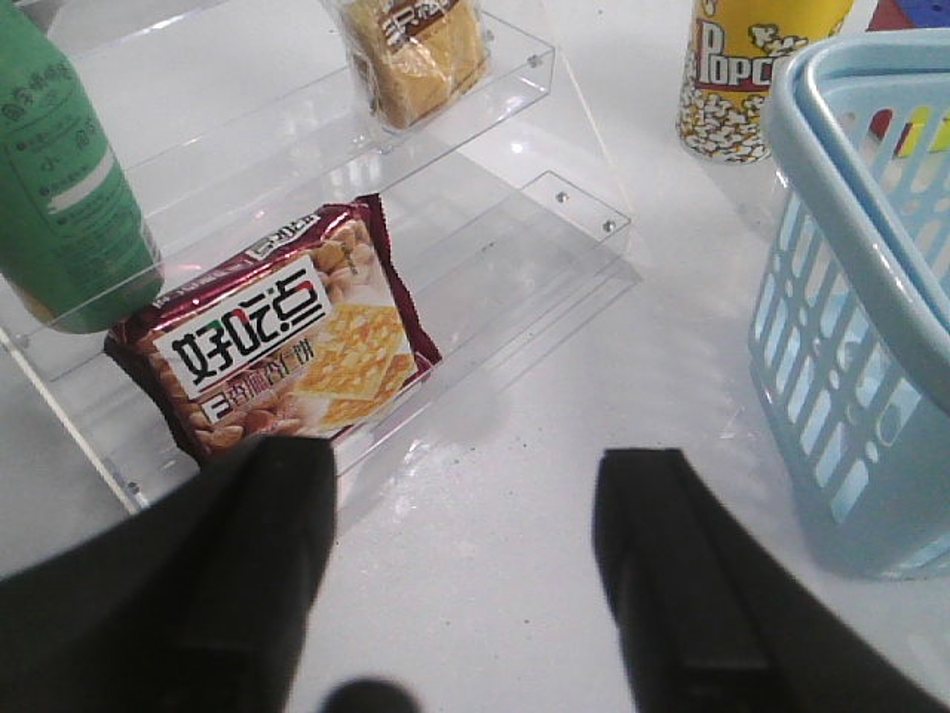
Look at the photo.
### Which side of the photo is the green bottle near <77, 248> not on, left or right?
right

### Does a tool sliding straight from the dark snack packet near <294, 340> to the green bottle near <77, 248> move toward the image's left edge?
yes

